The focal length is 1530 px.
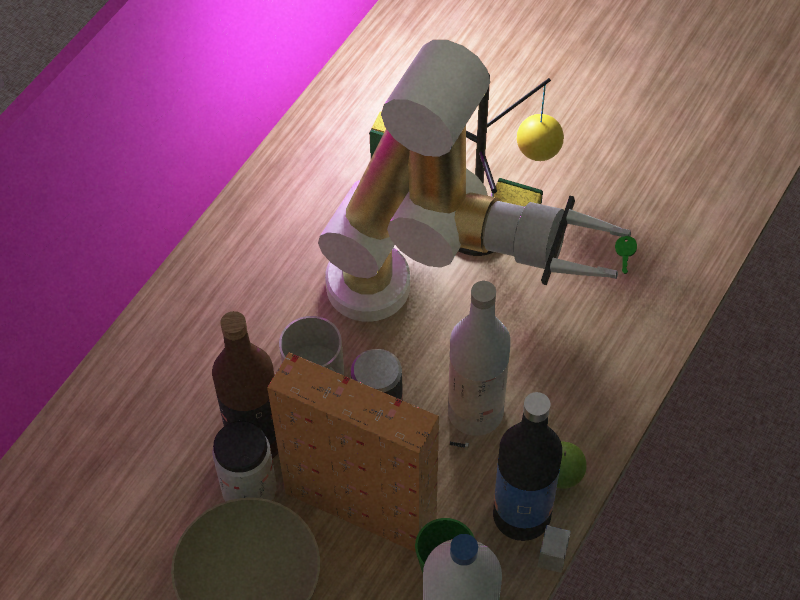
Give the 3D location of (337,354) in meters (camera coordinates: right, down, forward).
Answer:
(-0.083, 0.073, 2.038)

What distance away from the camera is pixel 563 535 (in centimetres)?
192.7

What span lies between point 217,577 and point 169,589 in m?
0.063

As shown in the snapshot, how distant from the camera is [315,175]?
2.293m

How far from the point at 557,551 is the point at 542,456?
0.175m

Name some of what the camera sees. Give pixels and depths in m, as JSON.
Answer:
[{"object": "bottle", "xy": [243, 379], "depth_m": 1.865}]

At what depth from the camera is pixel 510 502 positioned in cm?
189.2

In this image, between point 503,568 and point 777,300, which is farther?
point 777,300

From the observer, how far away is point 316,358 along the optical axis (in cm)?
211.9

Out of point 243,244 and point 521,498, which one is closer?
point 521,498

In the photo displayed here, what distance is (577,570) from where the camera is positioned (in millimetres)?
2656

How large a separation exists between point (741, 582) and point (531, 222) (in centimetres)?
108.9

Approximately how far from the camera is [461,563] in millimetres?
1639

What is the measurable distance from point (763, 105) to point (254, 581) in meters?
1.074

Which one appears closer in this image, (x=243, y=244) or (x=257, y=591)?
(x=257, y=591)

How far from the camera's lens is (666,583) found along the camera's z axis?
264.2 centimetres

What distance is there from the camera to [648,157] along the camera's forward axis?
230.5 centimetres

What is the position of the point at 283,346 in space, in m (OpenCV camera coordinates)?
(-0.158, 0.063, 2.073)
